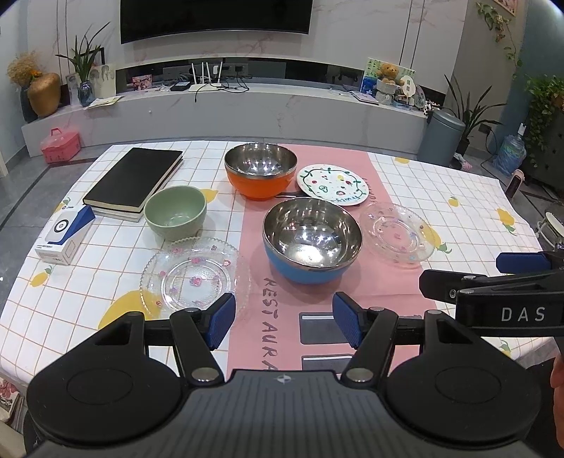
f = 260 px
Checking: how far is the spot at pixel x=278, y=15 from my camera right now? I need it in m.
Maybe 1.128 m.
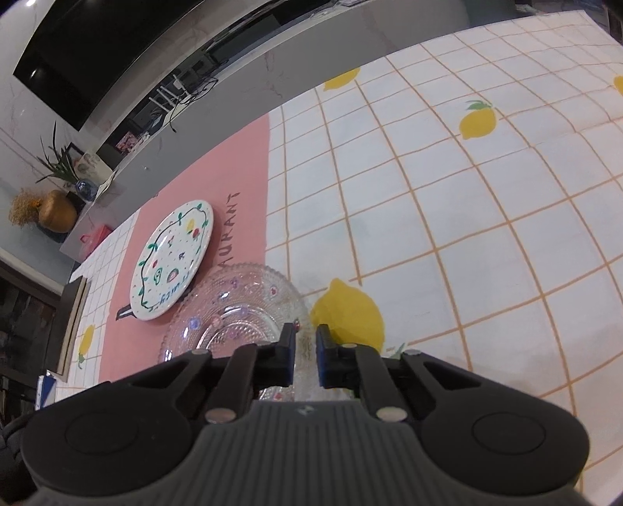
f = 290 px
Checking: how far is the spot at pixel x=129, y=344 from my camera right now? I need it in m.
Maybe 0.277 m.
